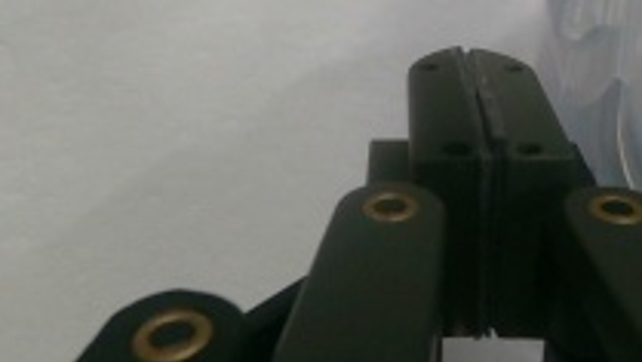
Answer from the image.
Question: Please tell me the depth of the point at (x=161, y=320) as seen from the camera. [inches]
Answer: 2.6

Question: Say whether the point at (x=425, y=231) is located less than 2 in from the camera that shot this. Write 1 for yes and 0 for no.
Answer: 0

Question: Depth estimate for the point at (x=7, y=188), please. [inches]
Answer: 4.9

